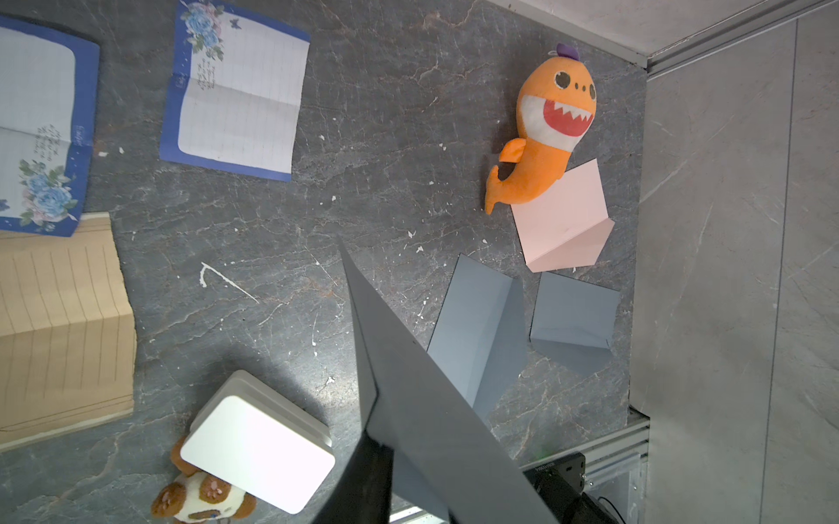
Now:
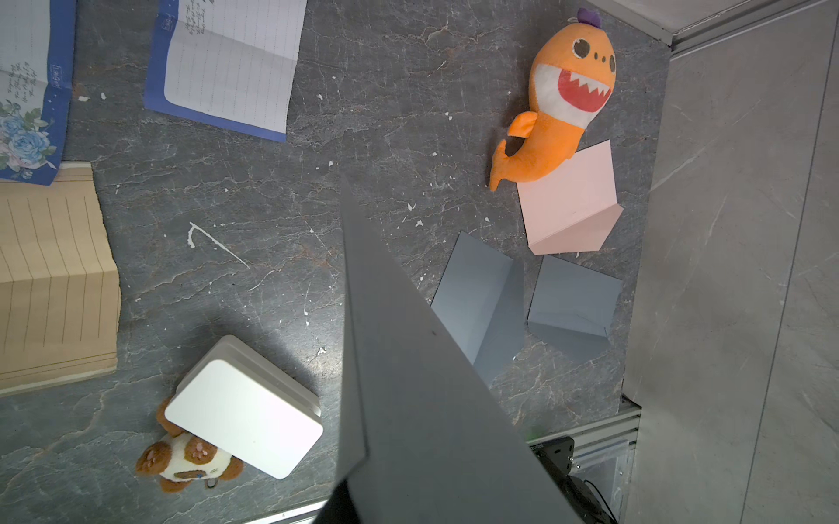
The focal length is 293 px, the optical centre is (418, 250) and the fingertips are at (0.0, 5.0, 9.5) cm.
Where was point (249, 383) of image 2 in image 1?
[261, 417]
